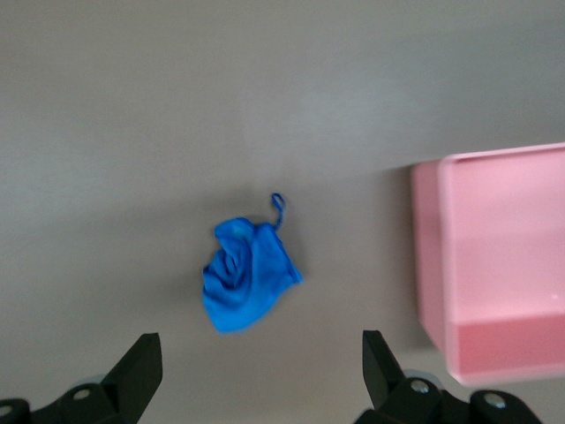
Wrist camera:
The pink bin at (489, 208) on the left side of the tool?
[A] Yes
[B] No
B
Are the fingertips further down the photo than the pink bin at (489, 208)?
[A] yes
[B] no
A
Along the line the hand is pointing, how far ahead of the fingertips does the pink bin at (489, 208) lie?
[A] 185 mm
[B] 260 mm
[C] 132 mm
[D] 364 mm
B
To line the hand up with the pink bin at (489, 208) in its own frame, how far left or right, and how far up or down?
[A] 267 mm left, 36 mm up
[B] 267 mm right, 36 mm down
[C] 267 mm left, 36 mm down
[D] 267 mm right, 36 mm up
D
